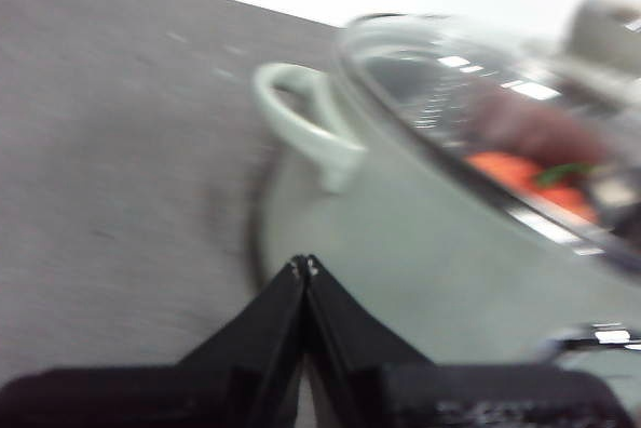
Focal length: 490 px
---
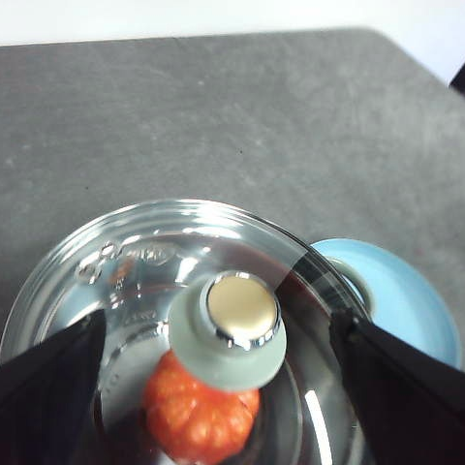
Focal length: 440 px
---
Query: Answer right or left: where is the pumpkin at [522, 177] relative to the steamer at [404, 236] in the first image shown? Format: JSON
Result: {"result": "right"}
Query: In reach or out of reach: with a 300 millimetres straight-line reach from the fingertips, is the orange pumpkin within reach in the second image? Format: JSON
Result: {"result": true}
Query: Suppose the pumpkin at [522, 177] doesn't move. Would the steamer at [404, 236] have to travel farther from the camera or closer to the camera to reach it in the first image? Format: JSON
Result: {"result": "farther"}
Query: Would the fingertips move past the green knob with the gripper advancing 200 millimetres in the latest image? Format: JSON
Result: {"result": true}
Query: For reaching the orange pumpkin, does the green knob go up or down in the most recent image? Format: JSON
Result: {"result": "down"}
